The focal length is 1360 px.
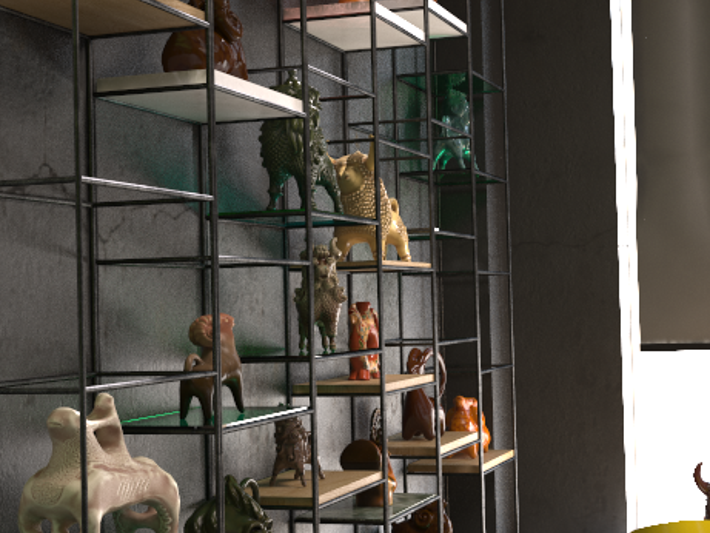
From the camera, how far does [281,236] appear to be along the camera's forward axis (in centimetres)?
365

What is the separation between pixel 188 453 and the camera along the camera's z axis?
10.2 feet

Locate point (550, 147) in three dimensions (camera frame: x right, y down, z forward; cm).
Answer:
(76, -46, 527)

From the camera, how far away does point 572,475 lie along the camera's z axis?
5.22 metres

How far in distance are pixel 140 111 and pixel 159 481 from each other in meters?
0.85

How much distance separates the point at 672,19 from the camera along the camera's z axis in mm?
5126

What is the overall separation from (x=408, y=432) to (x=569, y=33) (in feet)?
6.11

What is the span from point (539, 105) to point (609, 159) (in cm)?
35

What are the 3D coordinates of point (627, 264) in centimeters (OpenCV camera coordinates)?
(108, -1, 538)

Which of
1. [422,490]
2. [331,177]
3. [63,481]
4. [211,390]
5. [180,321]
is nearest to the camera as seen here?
[63,481]

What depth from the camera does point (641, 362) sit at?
542cm

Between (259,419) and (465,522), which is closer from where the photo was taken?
(259,419)

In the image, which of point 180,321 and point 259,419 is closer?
point 259,419

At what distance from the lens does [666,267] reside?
511cm

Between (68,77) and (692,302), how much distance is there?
10.0 ft

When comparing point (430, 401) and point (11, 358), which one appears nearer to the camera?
point (11, 358)

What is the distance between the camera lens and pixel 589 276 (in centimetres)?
521

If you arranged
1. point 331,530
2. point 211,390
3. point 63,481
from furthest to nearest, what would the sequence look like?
point 331,530 → point 211,390 → point 63,481

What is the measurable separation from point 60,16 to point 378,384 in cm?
144

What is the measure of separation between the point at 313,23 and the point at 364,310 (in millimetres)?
808

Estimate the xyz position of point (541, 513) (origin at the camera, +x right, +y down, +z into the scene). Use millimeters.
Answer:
(722, 957, 5260)

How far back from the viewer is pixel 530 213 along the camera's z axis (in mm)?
5292

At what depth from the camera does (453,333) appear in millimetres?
5085
